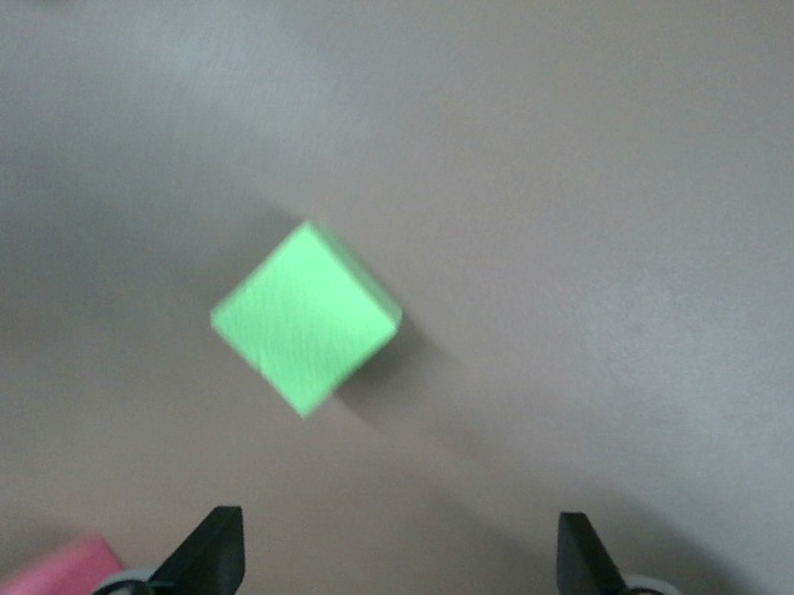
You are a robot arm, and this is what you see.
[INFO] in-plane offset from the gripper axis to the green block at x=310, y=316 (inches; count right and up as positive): -1.7, 2.6
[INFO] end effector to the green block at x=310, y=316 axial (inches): 2.9
